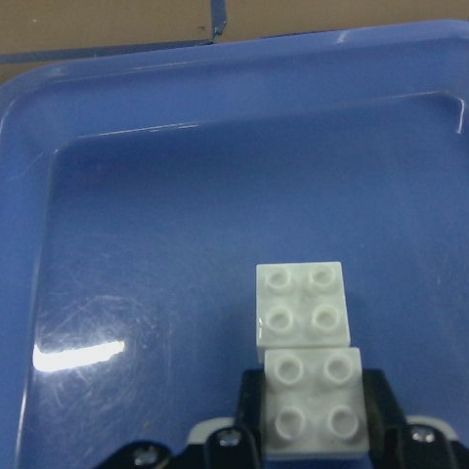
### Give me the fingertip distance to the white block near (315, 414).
about 2.3 cm

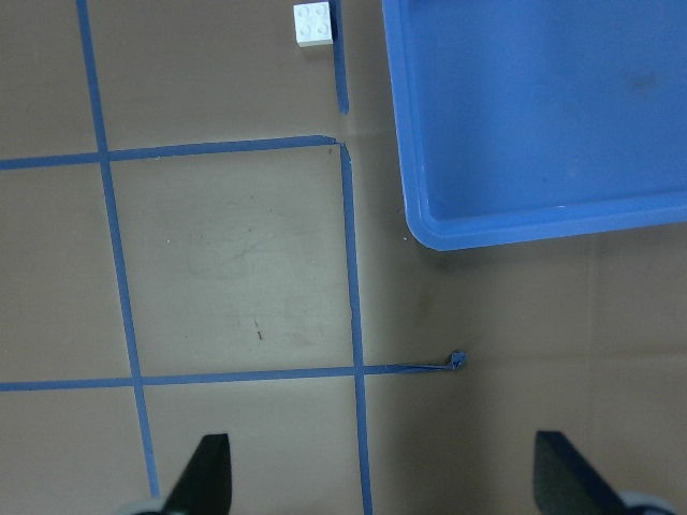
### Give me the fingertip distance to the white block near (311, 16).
about 39.7 cm

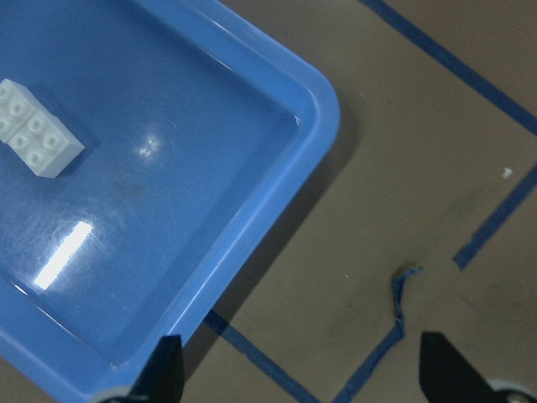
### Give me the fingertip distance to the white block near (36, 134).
about 22.1 cm

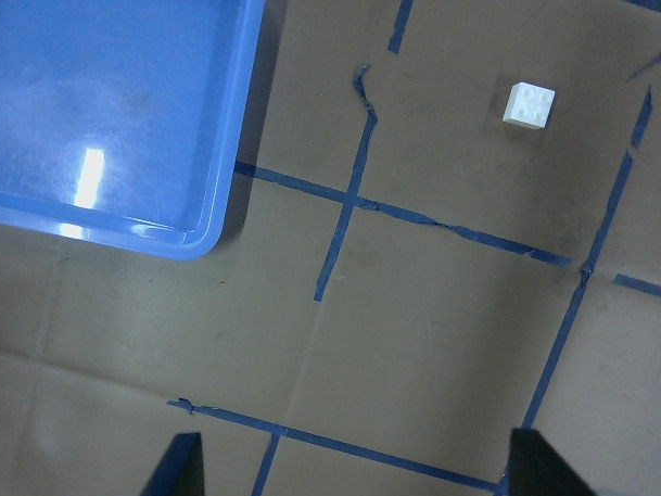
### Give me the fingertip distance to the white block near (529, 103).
about 37.5 cm

